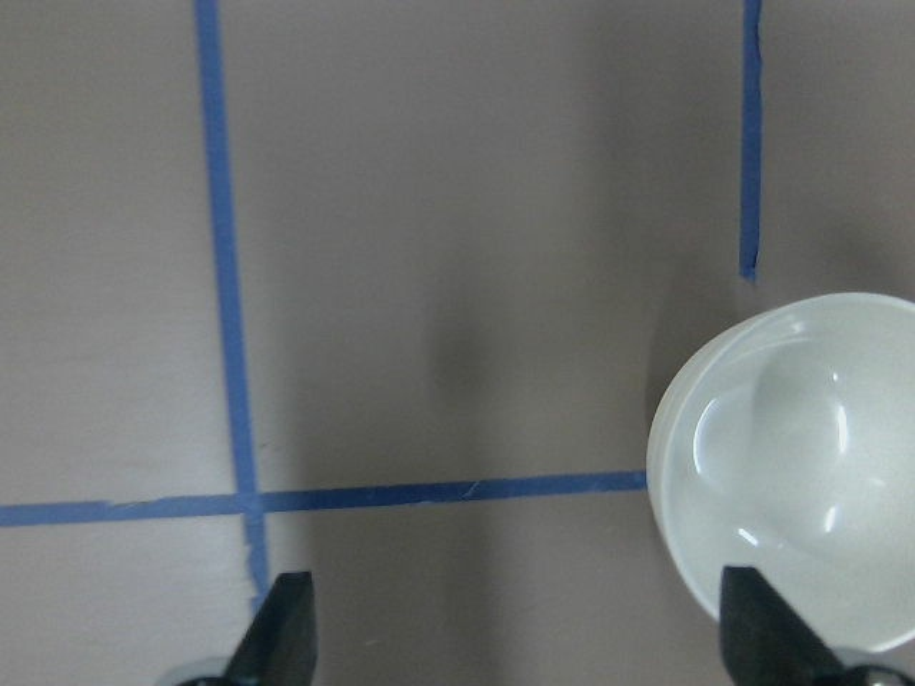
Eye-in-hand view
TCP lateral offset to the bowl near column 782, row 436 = 14.3 centimeters right
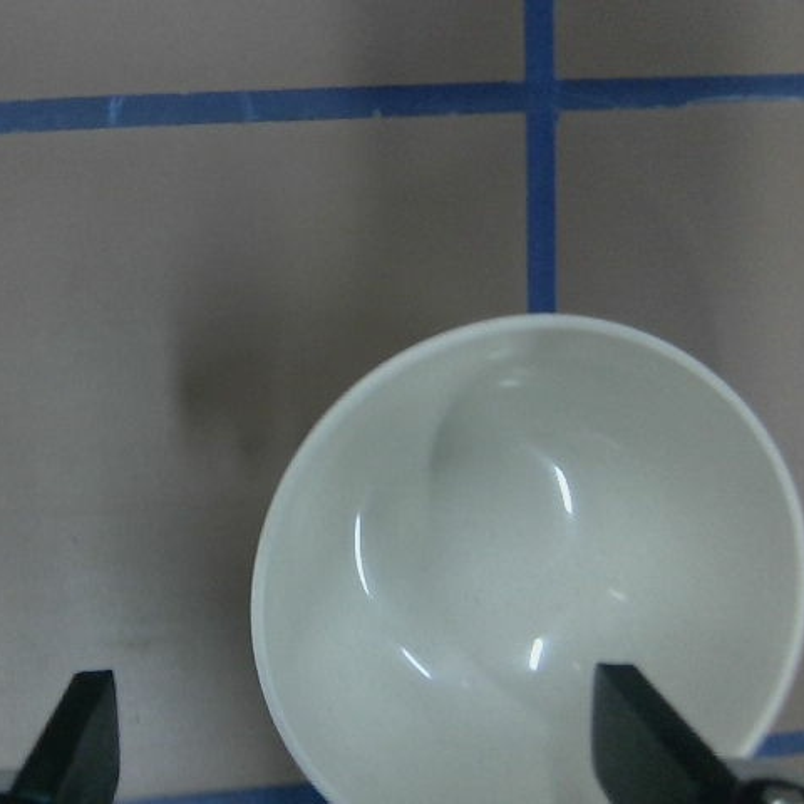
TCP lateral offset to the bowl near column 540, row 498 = 7.3 centimeters right
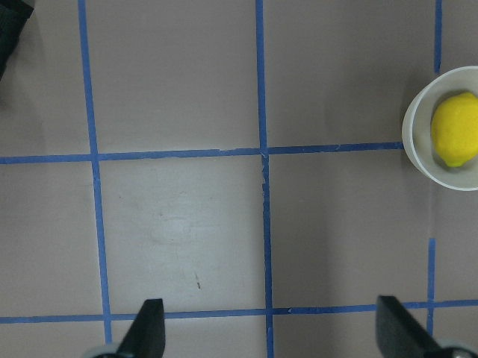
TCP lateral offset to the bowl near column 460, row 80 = 26.3 centimeters right
